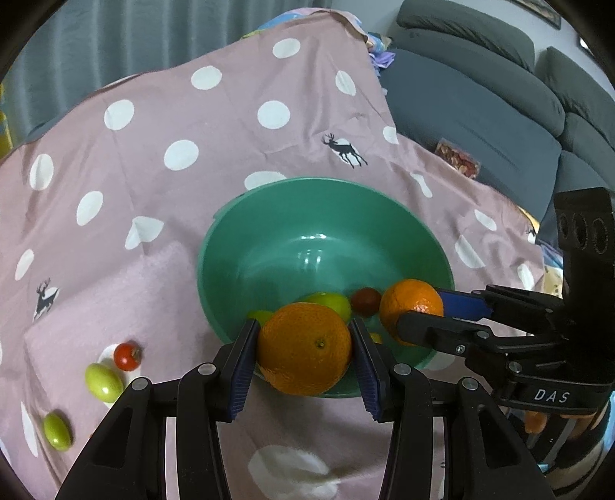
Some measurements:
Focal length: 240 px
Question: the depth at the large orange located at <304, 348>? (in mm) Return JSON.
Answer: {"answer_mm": 91}

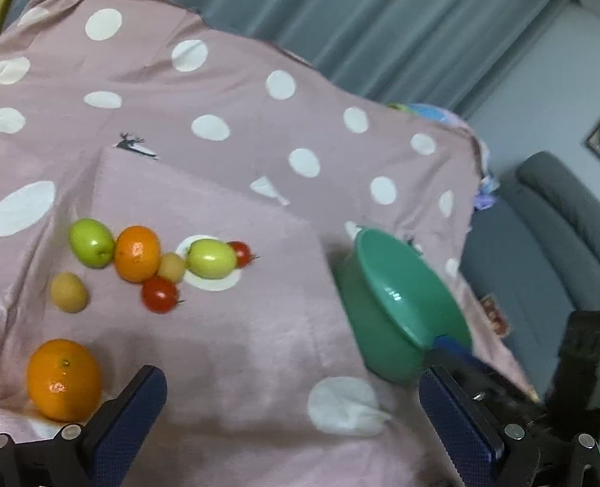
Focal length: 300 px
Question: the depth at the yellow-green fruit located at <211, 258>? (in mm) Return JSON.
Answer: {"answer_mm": 252}

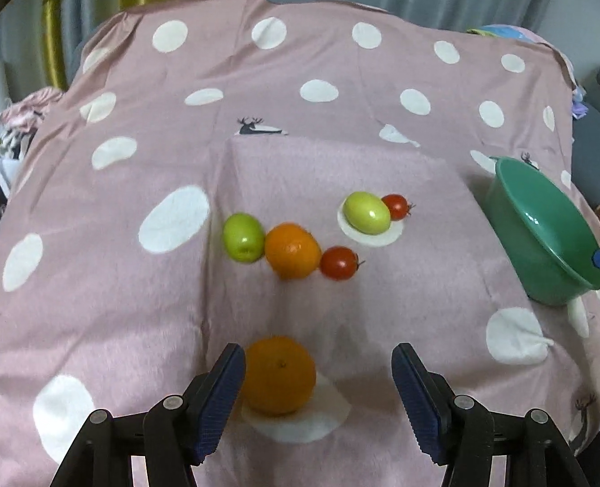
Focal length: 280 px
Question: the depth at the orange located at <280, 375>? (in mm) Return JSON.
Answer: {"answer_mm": 132}

